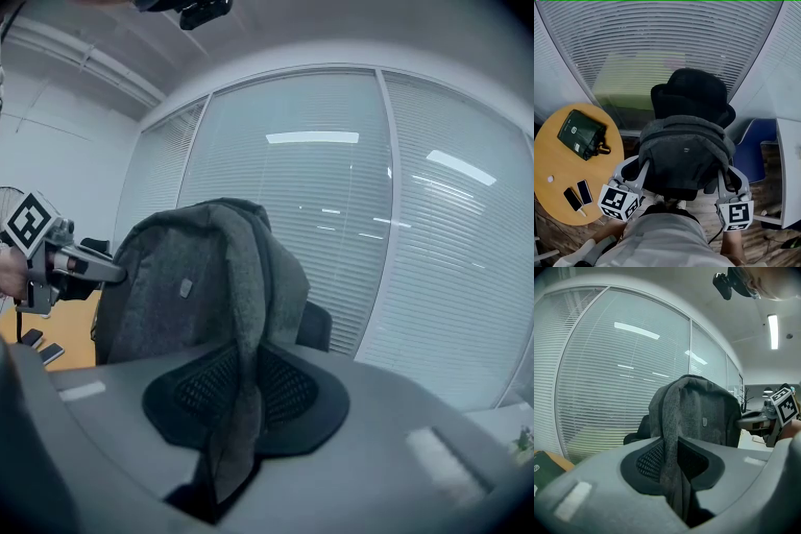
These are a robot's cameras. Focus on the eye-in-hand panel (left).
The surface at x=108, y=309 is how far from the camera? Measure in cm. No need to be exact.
~15 cm.
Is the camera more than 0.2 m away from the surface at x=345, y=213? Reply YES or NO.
YES.
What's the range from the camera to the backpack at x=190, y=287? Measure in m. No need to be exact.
~0.14 m.
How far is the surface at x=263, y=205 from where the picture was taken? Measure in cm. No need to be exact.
~65 cm.
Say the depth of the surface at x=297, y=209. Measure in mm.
~601 mm.
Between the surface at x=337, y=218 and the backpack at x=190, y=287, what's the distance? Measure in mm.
~562 mm.
